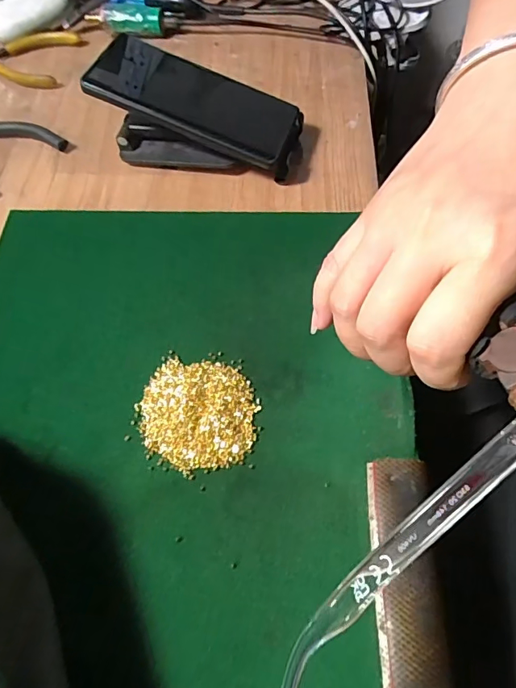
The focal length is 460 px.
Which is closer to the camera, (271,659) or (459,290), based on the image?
(459,290)

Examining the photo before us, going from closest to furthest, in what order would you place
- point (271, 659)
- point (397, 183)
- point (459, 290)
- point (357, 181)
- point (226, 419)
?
point (459, 290)
point (397, 183)
point (271, 659)
point (226, 419)
point (357, 181)

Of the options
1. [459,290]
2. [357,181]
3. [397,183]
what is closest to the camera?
[459,290]

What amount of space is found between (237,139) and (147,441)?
0.788 ft

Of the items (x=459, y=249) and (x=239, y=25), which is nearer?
(x=459, y=249)

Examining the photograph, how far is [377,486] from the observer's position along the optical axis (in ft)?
0.892

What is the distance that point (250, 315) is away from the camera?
33.8cm

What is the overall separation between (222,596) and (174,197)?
298mm

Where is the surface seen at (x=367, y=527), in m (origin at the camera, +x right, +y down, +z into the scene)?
(0.063, 0.104, 0.266)

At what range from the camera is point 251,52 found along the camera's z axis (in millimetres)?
477

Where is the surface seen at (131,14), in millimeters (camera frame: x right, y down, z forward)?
(-133, -348, 482)

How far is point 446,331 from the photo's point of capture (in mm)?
144

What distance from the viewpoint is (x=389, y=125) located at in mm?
1118

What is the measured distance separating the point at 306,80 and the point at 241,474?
0.384 meters

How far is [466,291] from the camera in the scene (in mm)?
141

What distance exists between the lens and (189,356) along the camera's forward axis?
32.2 cm

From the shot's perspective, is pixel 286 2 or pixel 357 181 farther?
pixel 286 2

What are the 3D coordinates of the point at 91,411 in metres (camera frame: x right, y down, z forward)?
(-0.109, 0.044, 0.313)

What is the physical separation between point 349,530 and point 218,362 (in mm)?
132

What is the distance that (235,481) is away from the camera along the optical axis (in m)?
0.284

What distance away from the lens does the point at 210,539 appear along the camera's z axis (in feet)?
0.891

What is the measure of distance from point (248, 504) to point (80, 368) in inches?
5.88

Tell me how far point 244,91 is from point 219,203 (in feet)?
0.324
